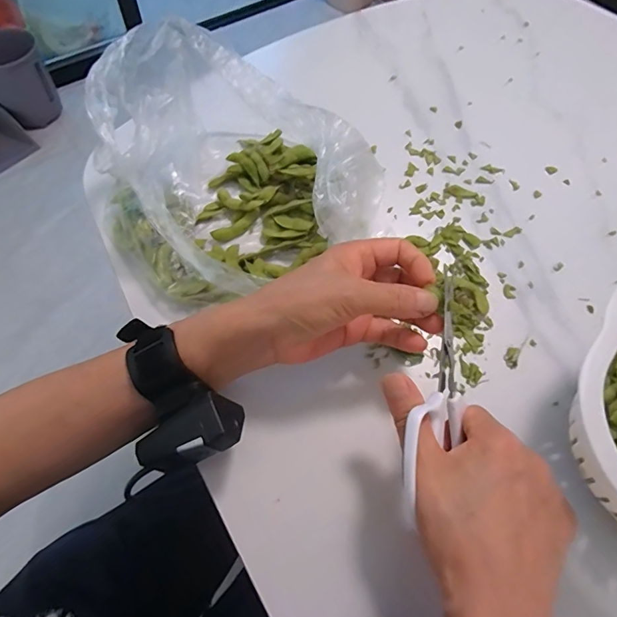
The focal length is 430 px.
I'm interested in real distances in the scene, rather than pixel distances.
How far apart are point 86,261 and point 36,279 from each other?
0.142 meters

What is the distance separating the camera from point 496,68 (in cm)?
53.1

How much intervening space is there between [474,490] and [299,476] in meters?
0.122

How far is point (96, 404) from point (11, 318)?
1095 millimetres

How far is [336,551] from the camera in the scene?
286 mm

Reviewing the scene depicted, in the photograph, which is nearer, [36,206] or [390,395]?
[390,395]

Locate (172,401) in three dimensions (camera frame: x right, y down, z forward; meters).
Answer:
(-0.090, 0.061, 0.287)

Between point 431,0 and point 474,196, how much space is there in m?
0.344

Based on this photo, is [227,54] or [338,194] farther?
[227,54]

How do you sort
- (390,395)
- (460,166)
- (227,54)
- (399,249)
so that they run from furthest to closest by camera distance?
1. (460,166)
2. (227,54)
3. (399,249)
4. (390,395)

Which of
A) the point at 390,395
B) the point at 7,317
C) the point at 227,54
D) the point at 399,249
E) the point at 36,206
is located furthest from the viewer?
the point at 36,206

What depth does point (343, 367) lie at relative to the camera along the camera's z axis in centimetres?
34.6

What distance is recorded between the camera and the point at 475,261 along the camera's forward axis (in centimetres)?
39.4

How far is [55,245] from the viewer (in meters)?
1.246

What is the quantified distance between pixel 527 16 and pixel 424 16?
144mm

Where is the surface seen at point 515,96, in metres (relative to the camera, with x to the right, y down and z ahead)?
(0.244, -0.250, 0.511)

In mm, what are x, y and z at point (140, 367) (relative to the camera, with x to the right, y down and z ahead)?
(-110, 39, 281)

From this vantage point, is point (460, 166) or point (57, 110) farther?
point (57, 110)

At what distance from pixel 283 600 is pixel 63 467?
0.175m

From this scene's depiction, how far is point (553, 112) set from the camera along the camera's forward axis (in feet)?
1.645

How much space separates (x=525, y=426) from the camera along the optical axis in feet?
1.078

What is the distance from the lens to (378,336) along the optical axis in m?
0.318

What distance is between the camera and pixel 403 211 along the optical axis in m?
0.420
